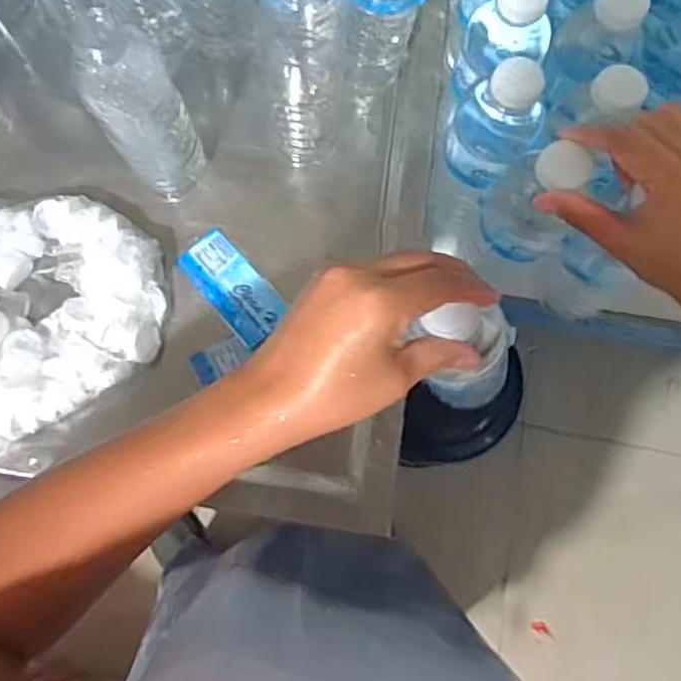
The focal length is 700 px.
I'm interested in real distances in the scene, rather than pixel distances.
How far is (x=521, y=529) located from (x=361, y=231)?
1.12 m

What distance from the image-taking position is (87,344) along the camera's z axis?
1.750ft

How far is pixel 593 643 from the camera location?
135.6 cm

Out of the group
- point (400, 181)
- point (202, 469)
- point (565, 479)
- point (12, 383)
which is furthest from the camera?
point (565, 479)

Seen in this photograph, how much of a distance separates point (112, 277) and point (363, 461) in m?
0.24

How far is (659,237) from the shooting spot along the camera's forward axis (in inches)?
15.55

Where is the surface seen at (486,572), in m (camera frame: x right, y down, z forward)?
(0.300, 0.475, 1.547)

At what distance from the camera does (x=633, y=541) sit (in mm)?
1363

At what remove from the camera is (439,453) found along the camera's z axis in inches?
43.21

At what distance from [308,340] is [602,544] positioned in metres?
1.22

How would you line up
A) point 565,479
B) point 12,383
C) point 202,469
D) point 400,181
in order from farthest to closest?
point 565,479
point 400,181
point 12,383
point 202,469

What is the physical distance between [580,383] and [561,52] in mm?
1088

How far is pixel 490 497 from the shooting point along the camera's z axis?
1.55 metres

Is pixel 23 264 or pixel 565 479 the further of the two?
pixel 565 479

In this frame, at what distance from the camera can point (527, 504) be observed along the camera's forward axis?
152.2 centimetres

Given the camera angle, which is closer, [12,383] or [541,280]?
[12,383]

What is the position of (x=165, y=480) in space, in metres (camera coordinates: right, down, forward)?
(-0.088, 0.066, 0.348)

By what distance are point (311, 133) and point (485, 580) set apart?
121.4cm

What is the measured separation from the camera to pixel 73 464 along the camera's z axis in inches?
14.48

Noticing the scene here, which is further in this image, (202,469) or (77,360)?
(77,360)

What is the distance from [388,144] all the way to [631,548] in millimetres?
1064

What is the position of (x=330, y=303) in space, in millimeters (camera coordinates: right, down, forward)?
(-6, -20, 331)

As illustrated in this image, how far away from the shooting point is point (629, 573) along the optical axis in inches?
53.46
